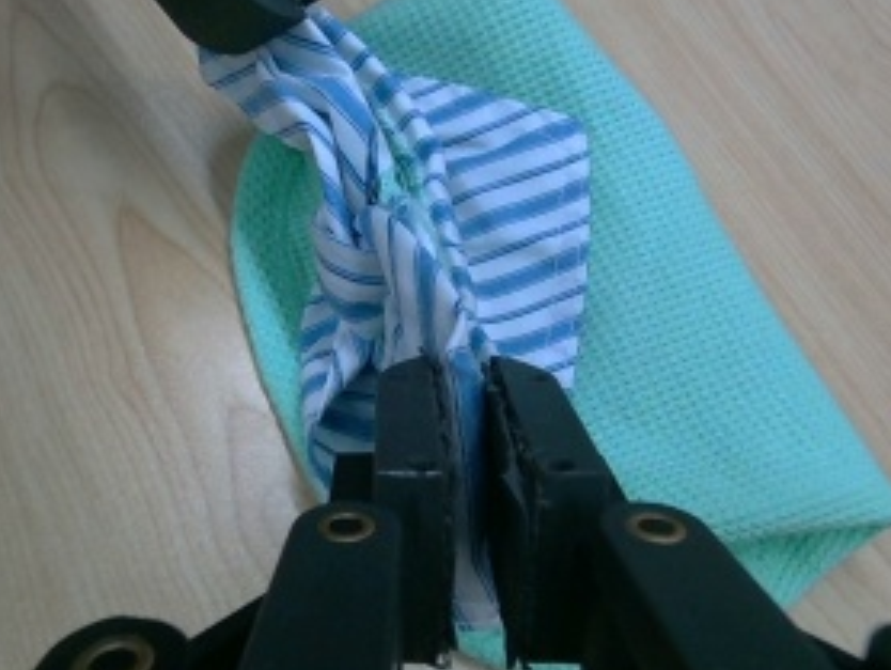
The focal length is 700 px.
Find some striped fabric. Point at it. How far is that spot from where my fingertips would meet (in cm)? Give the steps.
Where the fingertips would meet: at (457, 411), depth ≈ 11.2 cm
Striped fabric: at (386, 126), depth ≈ 12.0 cm
Ahead = object depth - fingertip depth = 12.0 - 11.2 = 0.8 cm
Right of the fingertips ≈ -1.2 cm
Down from the fingertips ≈ -4.9 cm
Straight-line distance = √(ahead² + right² + down²) = √(0.8² + (-1.2)² + (-4.9)²) = 5.1 cm
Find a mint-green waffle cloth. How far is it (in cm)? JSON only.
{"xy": [722, 431], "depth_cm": 15.6}
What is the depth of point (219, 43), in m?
0.130
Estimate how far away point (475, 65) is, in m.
0.167
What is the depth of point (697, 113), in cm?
21.8
